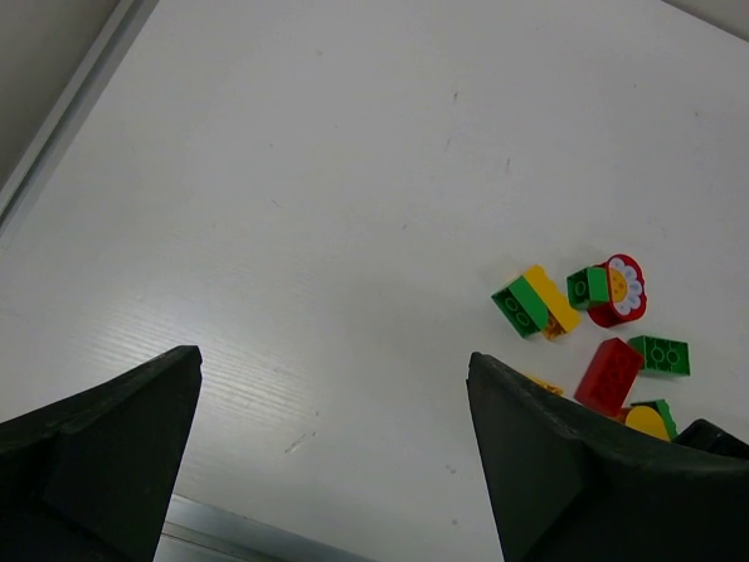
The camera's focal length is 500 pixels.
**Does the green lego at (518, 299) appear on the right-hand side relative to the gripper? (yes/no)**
yes

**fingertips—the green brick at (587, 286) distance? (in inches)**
14.3 in

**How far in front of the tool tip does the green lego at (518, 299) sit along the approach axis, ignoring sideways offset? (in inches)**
7.4 in

